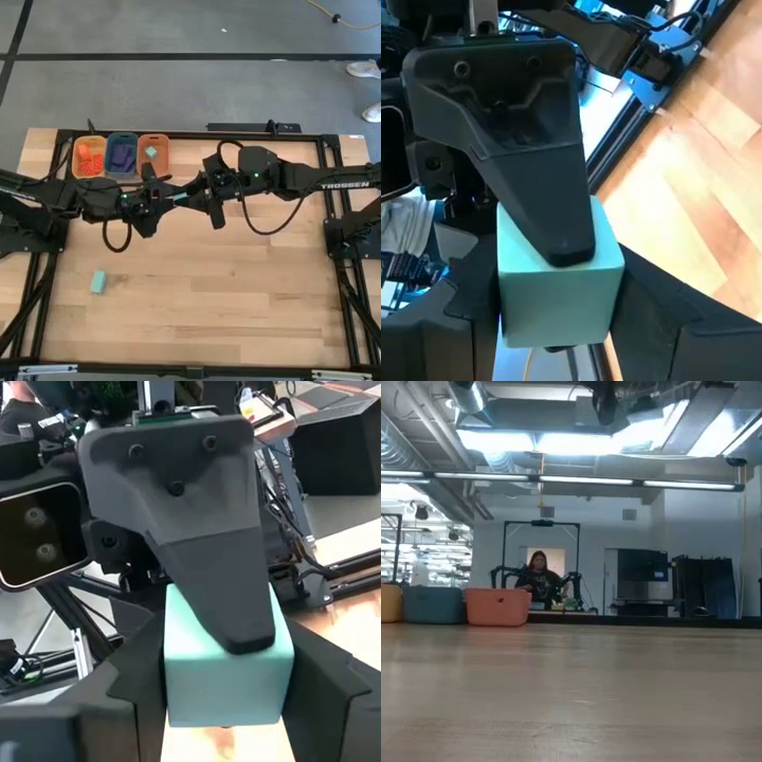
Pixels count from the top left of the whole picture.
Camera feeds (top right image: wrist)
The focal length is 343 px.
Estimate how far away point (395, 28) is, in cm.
19.0
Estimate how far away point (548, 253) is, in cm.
8.3
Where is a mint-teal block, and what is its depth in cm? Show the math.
Location: (558, 291)
Edge pixels: (499, 277), (624, 268)
Size in pixels = sqrt((624 - 499)^2 + (277 - 268)^2) = 125 px
Physical size ≈ 2.9 cm
Depth = focal length * physical size / size in pixels = 343 * 2.9 / 125 = 8.0 cm
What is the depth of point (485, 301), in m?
0.067
